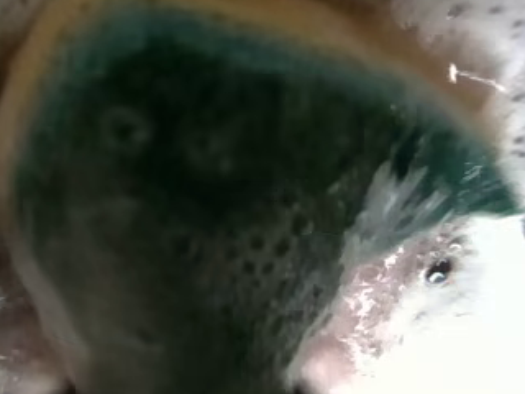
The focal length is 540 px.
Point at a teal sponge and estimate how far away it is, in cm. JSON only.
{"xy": [230, 192], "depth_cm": 6.3}
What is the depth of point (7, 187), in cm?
6.6
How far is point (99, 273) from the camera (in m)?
0.064
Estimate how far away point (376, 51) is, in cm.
6.7
